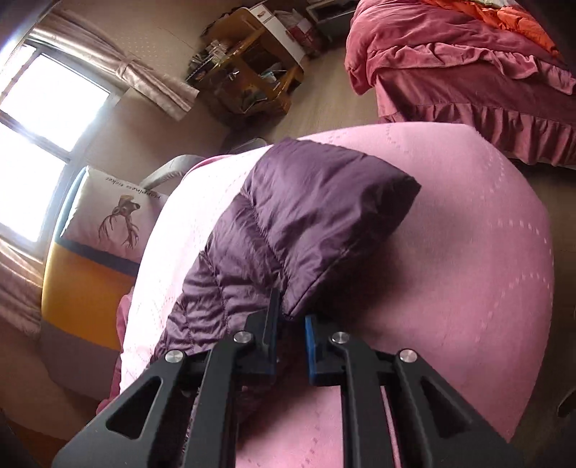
What's the depth to the point at (160, 122) in cm? Return JSON. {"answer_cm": 112.9}
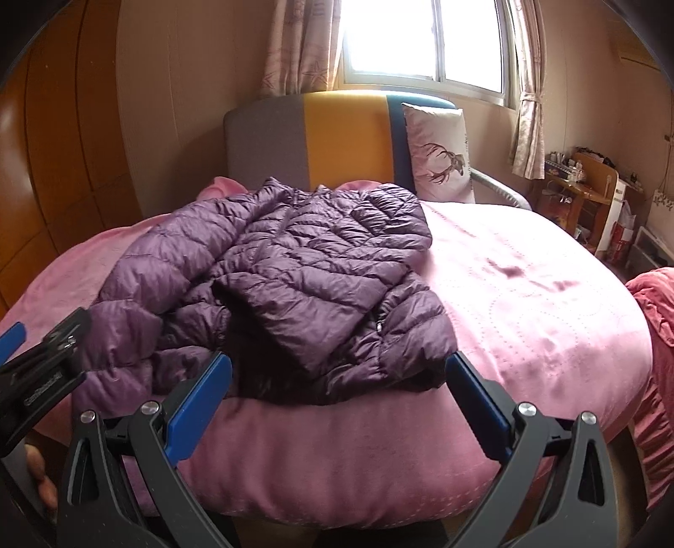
What's the depth to the point at (423, 377) in cm? Return JSON. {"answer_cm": 21.2}
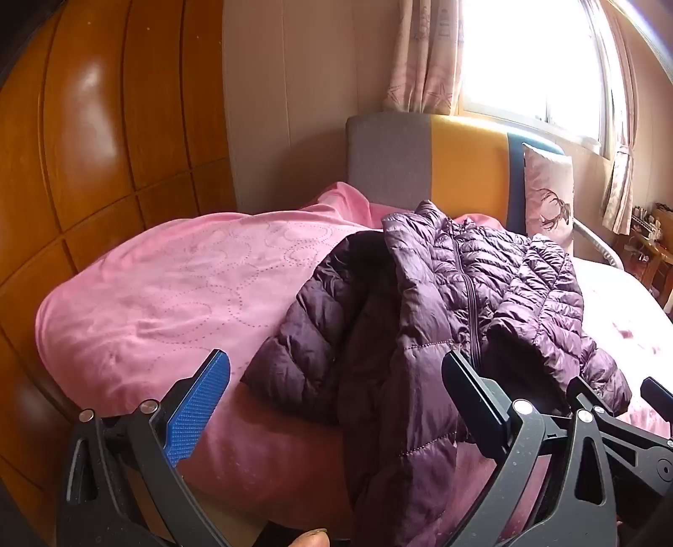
What's the depth to the point at (282, 97) in cm? Return JSON. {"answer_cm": 123.0}
